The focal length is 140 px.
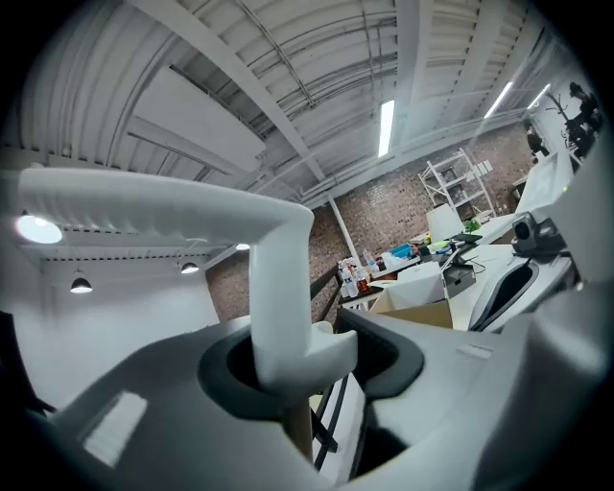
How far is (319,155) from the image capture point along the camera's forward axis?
8.956 feet

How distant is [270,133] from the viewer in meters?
1.832

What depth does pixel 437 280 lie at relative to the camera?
456 millimetres

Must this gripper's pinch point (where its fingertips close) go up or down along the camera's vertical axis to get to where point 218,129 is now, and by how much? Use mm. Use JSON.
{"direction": "up", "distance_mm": 1214}

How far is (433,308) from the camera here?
1.005 feet

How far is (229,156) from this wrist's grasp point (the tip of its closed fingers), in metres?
2.089

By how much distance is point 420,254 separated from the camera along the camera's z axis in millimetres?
1045

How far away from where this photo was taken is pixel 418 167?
2.794m

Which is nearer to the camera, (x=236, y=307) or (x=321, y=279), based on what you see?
(x=321, y=279)

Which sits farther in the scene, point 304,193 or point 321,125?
point 304,193

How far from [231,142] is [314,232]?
9.015 feet

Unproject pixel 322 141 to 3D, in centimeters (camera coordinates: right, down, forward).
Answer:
(26.7, -181.2, 236.1)

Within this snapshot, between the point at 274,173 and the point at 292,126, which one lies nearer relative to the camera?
the point at 292,126

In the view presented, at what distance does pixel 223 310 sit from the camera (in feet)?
16.176

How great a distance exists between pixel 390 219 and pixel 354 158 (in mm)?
1698

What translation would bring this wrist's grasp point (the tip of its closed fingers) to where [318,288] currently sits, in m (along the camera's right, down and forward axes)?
(0.066, 0.311, 0.956)

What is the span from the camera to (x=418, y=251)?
1058 millimetres

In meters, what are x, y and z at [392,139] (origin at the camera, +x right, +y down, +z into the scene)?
(1.786, -2.129, 2.451)

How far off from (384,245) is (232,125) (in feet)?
11.304

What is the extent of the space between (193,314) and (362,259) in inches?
234.14

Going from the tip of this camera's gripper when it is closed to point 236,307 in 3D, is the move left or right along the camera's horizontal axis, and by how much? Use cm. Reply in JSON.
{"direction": "left", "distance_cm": 259.4}

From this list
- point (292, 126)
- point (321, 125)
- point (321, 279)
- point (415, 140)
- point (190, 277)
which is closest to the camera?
point (321, 279)

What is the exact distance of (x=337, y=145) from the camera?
257.1cm

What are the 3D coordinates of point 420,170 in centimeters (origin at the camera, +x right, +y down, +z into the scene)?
(270.0, -168.3, 278.0)

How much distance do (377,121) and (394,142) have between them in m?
0.758

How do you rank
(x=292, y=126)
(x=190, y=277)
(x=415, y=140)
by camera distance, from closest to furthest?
1. (x=292, y=126)
2. (x=415, y=140)
3. (x=190, y=277)

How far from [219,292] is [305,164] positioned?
5.478 meters
